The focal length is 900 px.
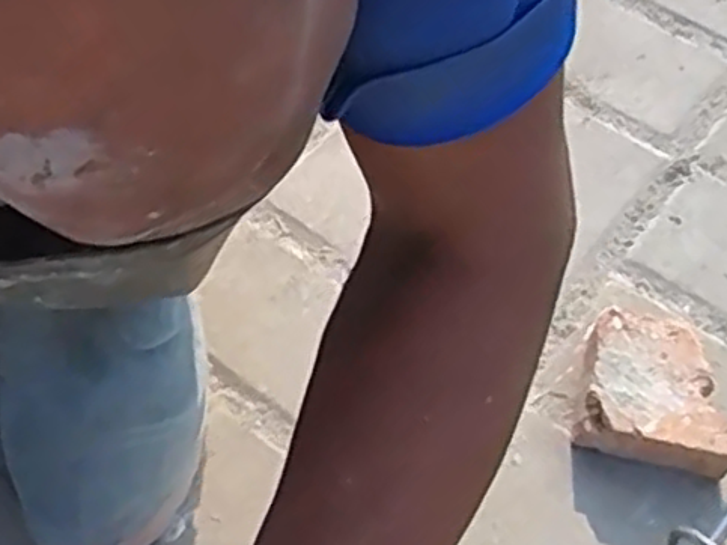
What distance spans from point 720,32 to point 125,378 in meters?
0.497

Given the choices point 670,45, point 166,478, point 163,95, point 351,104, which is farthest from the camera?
point 670,45

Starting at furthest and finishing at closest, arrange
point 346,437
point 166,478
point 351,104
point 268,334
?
1. point 268,334
2. point 166,478
3. point 346,437
4. point 351,104

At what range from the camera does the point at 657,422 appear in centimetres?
48.1

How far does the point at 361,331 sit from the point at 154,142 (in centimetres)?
16.4

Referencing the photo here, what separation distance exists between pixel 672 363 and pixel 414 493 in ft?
0.835

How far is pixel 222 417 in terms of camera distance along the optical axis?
53.5 cm

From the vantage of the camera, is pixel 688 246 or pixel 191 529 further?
pixel 688 246

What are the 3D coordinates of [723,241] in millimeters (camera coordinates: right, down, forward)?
(232, -20, 578)

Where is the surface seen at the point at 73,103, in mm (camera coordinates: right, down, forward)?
(-48, -28, 150)

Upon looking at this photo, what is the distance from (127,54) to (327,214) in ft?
1.494

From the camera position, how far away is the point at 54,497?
1.520 ft

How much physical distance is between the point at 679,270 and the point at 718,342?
0.053m

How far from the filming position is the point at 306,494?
320 mm

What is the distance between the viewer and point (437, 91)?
255mm

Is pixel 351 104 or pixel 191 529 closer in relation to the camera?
pixel 351 104

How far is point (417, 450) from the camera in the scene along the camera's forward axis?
29.8cm

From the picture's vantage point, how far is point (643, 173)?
61.0 centimetres

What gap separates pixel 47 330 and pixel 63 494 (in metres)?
0.092

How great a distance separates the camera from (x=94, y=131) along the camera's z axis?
0.156 meters

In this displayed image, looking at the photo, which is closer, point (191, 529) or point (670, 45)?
point (191, 529)

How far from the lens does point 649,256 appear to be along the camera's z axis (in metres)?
0.581

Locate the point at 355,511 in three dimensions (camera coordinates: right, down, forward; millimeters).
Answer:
(-3, 81, 306)
